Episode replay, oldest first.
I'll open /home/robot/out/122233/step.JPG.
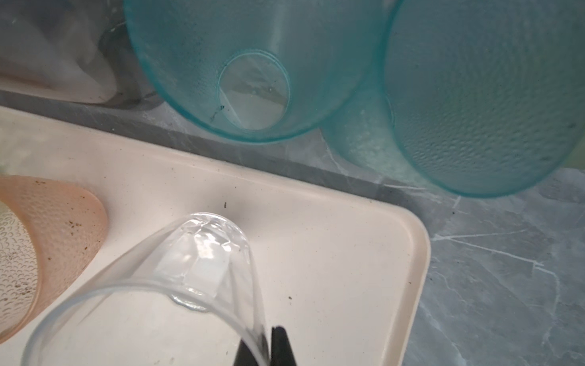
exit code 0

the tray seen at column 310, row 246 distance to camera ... 0.21 m.
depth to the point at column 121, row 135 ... 0.18 m.
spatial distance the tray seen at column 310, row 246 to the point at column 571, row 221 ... 0.22 m.
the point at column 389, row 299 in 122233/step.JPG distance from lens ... 0.22 m.
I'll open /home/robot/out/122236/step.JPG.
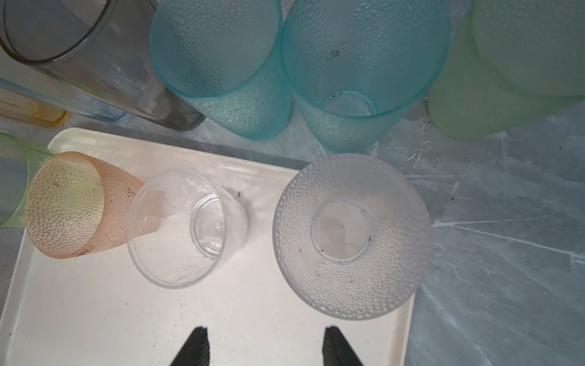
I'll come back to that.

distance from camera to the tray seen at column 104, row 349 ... 0.25 m.
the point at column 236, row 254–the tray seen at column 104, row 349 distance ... 0.16 m.
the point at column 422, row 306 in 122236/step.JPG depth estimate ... 0.22 m.
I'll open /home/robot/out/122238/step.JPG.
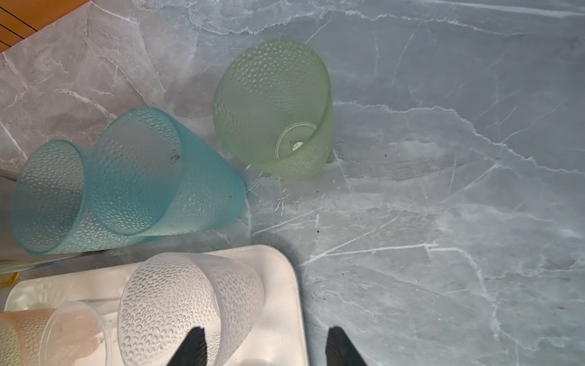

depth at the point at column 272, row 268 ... 0.24 m.
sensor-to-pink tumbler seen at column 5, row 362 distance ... 0.20 m.
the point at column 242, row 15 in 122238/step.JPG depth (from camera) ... 0.31 m.
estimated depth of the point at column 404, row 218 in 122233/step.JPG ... 0.21 m.
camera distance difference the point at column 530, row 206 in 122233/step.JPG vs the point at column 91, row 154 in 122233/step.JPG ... 0.06 m.
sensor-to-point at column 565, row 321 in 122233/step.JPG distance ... 0.25 m.
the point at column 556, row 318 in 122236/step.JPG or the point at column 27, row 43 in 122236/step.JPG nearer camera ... The point at column 27, row 43 in 122236/step.JPG.
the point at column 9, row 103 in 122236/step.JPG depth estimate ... 0.23 m.
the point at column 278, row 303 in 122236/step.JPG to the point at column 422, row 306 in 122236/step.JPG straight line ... 0.11 m.
